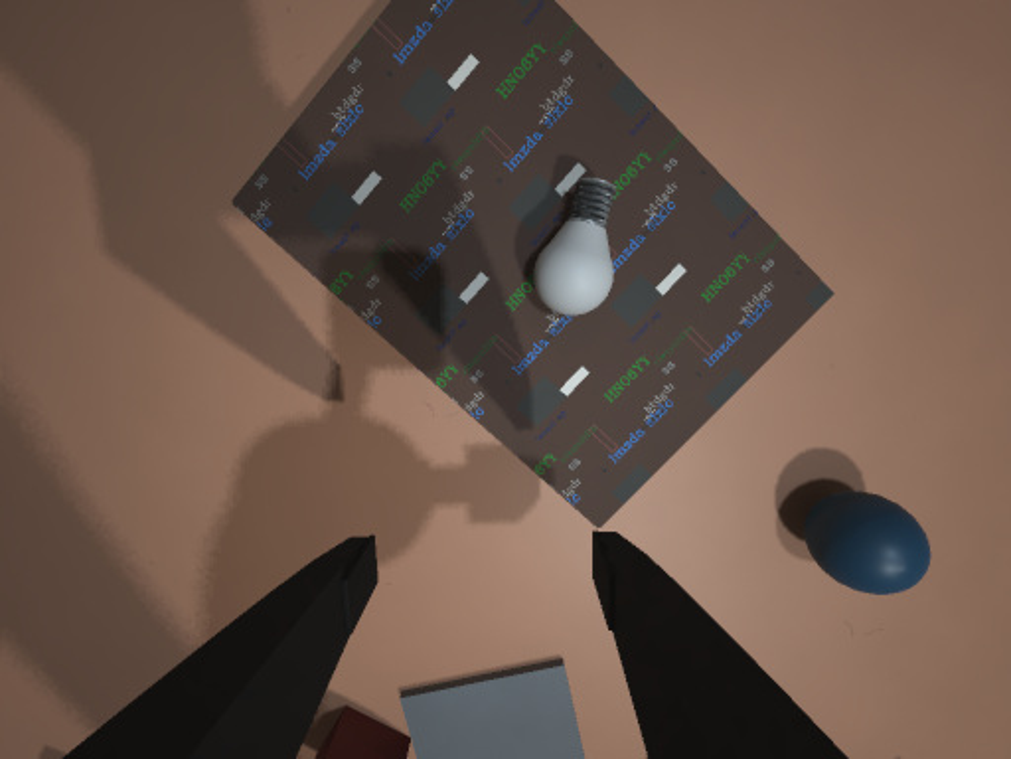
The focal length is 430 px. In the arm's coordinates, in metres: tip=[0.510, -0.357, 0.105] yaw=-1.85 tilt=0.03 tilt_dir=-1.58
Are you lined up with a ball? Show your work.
Ball: pixel (867, 542)
Going straight down, the gripper lands at: (490, 470)
Error right in the image ≈ 0.142 m
Error up in the image ≈ -0.020 m
Image right, in the arm's axes = (cos(yaw), sin(yaw)) = (cos(-1.85), sin(-1.85)) = (-0.276, -0.961)
Image up, in the arm's axes = (-sin(yaw), cos(yaw)) = (0.961, -0.276)
Move = error right × image right + error up × image up = 0.142 × (-0.276, -0.961) + (-0.020) × (0.961, -0.276) = (-0.058, -0.131) m
Goal = tip + move = (0.510, -0.357) + (-0.058, -0.131) = (0.452, -0.488) m
Length of the move = √((-0.058)² + (-0.131)²) = 0.143 m
Lined up (within 0.02 m)? 0.143 ≥ 0.02, so no
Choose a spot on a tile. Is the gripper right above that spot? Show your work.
Tile: pixel (496, 716)
Going straight down, the gripper lands at: (490, 470)
Error right in the image ≈ -0.001 m
Error up in the image ≈ -0.121 m
Image right, in the arm's axes = (cos(yaw), sin(yaw)) = (cos(-1.85), sin(-1.85)) = (-0.276, -0.961)
Image up, in the arm's axes = (-sin(yaw), cos(yaw)) = (0.961, -0.276)
Move = error right × image right + error up × image up = -0.001 × (-0.276, -0.961) + (-0.121) × (0.961, -0.276) = (-0.116, 0.034) m
Goal = tip + move = (0.510, -0.357) + (-0.116, 0.034) = (0.394, -0.323) m
Length of the move = √((-0.116)² + 0.034²) = 0.121 m
Lined up (within 0.02 m)? 0.121 ≥ 0.02, so no
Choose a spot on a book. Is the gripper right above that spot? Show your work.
Book: pixel (466, 218)
Going straight down, the gripper lands at: (490, 470)
Error right in the image ≈ -0.005 m
Error up in the image ≈ 0.104 m
Image right, in the arm's axes = (cos(yaw), sin(yaw)) = (cos(-1.85), sin(-1.85)) = (-0.276, -0.961)
Image up, in the arm's axes = (-sin(yaw), cos(yaw)) = (0.961, -0.276)
Move = error right × image right + error up × image up = -0.005 × (-0.276, -0.961) + 0.104 × (0.961, -0.276) = (0.101, -0.024) m
Goal = tip + move = (0.510, -0.357) + (0.101, -0.024) = (0.611, -0.381) m
Length of the move = √(0.101² + (-0.024)²) = 0.104 m
Lined up (within 0.02 m)? 0.104 ≥ 0.02, so no
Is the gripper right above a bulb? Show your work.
Bulb: pixel (579, 253)
Going straight down, the gripper lands at: (490, 470)
Error right in the image ≈ 0.031 m
Error up in the image ≈ 0.087 m
Image right, in the arm's axes = (cos(yaw), sin(yaw)) = (cos(-1.85), sin(-1.85)) = (-0.276, -0.961)
Image up, in the arm's axes = (-sin(yaw), cos(yaw)) = (0.961, -0.276)
Move = error right × image right + error up × image up = 0.031 × (-0.276, -0.961) + 0.087 × (0.961, -0.276) = (0.075, -0.054) m
Goal = tip + move = (0.510, -0.357) + (0.075, -0.054) = (0.585, -0.411) m
Length of the move = √(0.075² + (-0.054)²) = 0.092 m
Lined up (within 0.02 m)? 0.092 ≥ 0.02, so no
